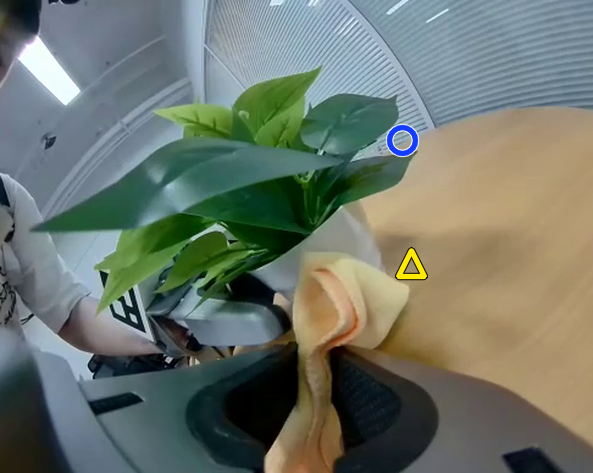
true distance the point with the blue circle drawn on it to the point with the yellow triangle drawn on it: 0.887 m
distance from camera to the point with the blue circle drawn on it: 0.778 m
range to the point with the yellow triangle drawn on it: 0.167 m
